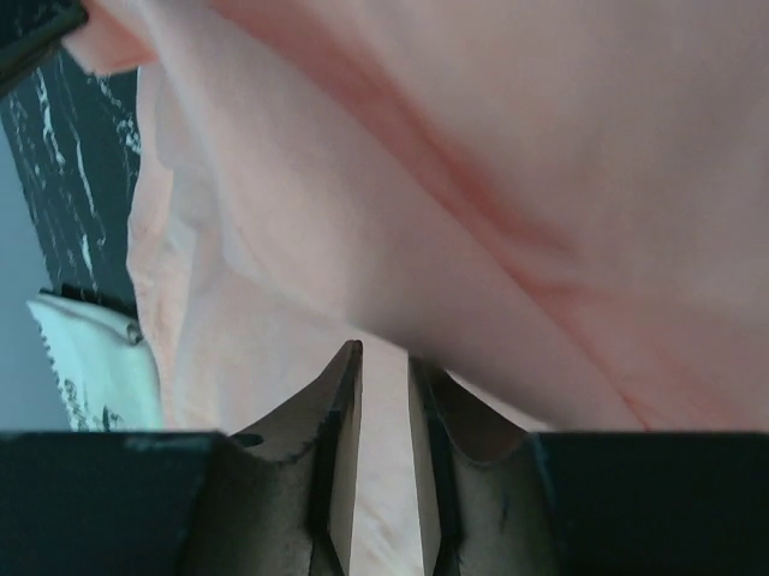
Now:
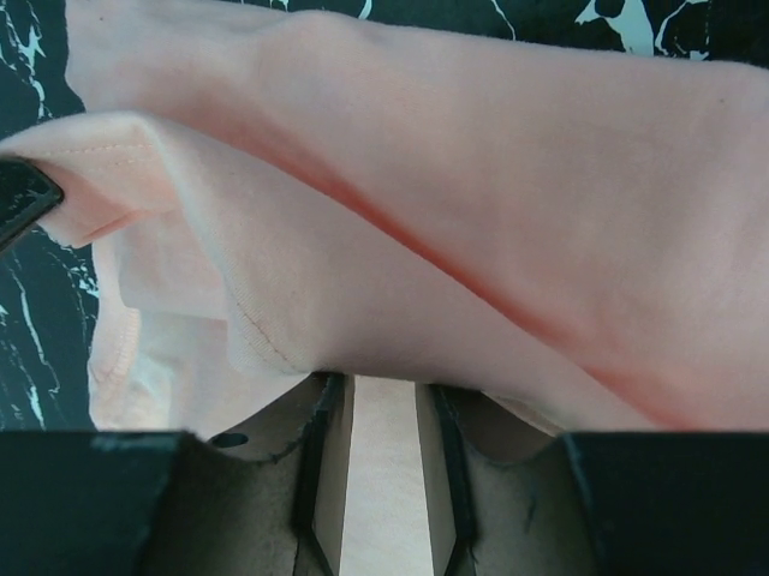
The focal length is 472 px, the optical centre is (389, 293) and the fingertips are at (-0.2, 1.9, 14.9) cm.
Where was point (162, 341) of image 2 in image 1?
[191, 203]
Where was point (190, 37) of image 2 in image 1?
out of view
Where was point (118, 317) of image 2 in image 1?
[156, 176]
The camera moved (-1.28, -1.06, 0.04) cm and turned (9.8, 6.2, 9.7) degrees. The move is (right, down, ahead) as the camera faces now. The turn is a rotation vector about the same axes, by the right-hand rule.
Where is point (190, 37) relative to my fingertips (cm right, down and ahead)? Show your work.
In image 1: out of view, so can't triangulate
Depth by eye ≈ 14.2 cm
Right of the camera = (x - centre x) · depth / focal length = (190 - 389) · 14.2 / 472 = -6.0 cm
Down from the camera = (y - centre y) · depth / focal length = (37 - 293) · 14.2 / 472 = -7.7 cm
From the fingertips = (right, down, depth) - fingertips = (-6.0, -7.7, 14.2) - (-0.2, 1.9, 14.9) = (-5.8, -9.6, -0.7) cm
If I closed now, would that point be between the fingertips? no
